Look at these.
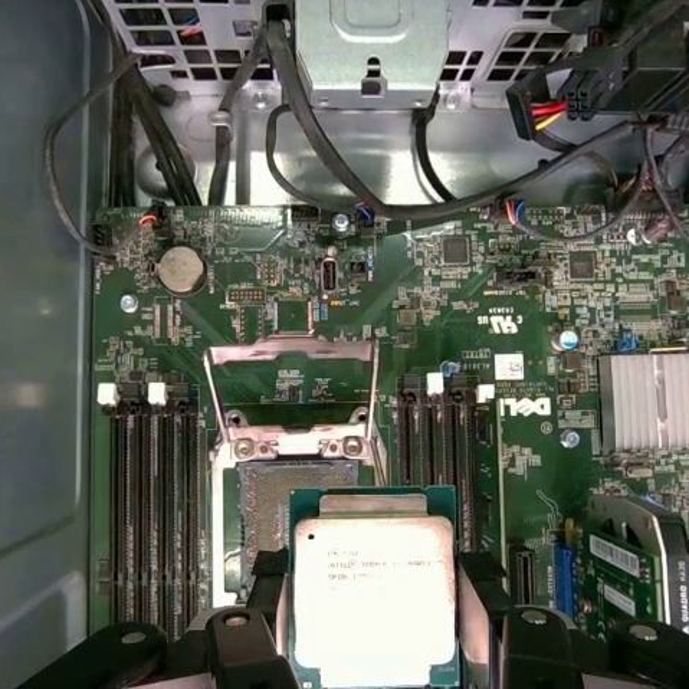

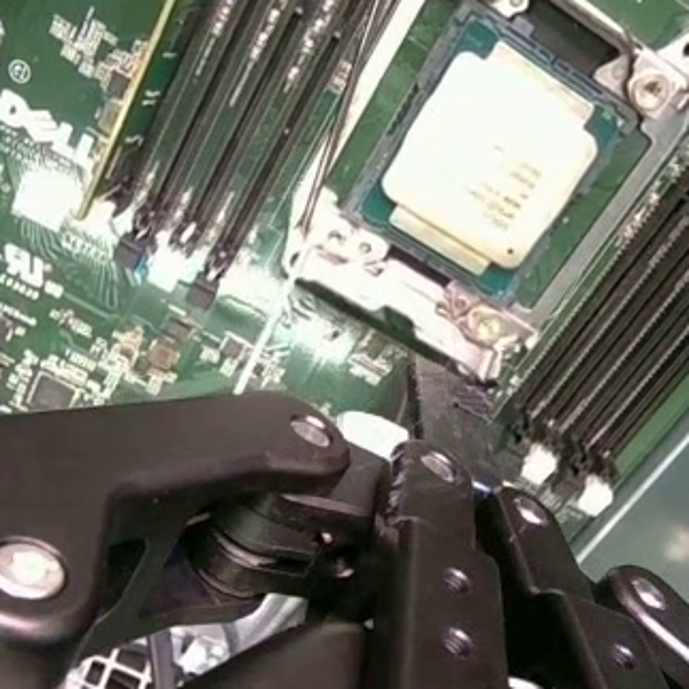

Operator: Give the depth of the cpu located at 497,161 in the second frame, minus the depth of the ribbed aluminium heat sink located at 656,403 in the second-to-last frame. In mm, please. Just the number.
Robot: -38
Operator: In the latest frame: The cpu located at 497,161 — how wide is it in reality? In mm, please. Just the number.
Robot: 43
